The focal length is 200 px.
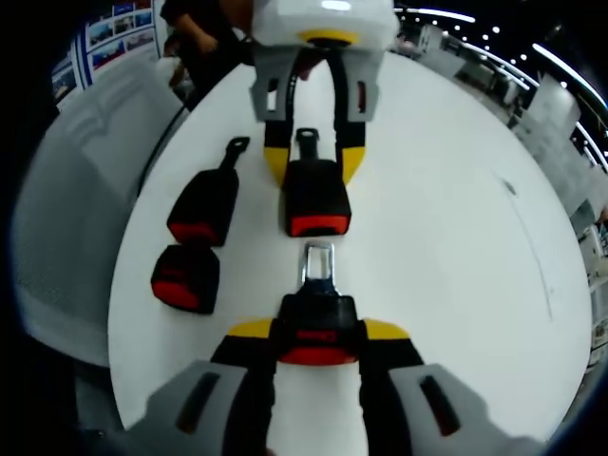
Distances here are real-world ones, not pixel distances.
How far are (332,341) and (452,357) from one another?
0.382ft

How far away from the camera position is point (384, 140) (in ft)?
0.816

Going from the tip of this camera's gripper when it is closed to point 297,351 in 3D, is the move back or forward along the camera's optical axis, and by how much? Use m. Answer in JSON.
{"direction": "back", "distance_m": 0.024}

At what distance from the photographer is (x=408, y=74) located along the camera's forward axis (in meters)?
0.562

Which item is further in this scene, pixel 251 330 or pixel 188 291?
pixel 188 291

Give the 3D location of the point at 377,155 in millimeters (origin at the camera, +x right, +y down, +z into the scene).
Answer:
(84, -97, 228)

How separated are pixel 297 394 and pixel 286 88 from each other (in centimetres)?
21.5

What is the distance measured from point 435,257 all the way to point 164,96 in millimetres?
483

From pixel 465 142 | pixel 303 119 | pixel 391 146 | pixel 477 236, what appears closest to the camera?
pixel 477 236

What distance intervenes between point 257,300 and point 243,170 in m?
0.140

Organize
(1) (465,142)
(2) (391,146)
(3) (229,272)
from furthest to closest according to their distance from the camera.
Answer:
(1) (465,142) → (2) (391,146) → (3) (229,272)

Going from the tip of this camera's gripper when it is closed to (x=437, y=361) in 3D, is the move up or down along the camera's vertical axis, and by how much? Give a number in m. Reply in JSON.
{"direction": "down", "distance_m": 0.042}

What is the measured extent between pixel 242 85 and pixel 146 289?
0.468 meters

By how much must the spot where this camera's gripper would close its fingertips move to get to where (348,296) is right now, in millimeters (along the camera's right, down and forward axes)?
(21, -20, 1)

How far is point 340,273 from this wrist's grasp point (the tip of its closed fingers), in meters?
0.045

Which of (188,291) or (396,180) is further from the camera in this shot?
(396,180)

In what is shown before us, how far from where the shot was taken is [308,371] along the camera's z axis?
0.114 meters

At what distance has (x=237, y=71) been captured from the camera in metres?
0.450

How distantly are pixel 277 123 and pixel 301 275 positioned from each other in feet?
0.388

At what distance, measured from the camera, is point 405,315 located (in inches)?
5.29

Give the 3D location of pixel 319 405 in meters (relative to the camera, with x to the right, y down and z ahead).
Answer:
(0.006, 0.118, 0.100)

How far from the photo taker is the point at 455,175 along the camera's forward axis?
0.740ft

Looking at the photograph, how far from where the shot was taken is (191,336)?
119 millimetres

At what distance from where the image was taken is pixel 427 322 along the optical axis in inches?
5.15

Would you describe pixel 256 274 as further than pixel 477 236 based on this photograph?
No

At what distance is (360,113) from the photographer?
134 mm

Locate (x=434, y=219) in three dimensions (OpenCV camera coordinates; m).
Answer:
(0.131, -0.014, 0.182)
